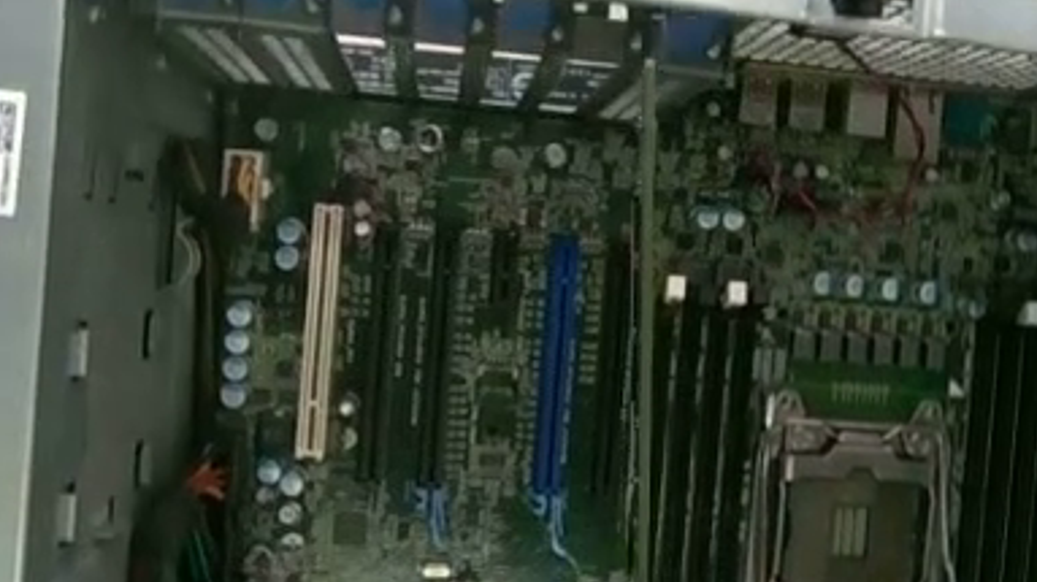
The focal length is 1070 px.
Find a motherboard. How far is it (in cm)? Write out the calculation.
Position in the image: (499, 420)
Endpoints: (224, 418), (967, 386)
Size in pixels = √((967 - 224)² + (418 - 386)²) = 744 px
Real size ≈ 27.2 cm
Distance = focal length × real size / size in pixels = 1070 × 27.2 / 744 = 39.1 cm
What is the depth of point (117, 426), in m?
0.282
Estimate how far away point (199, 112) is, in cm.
33.5
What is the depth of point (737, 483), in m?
0.391
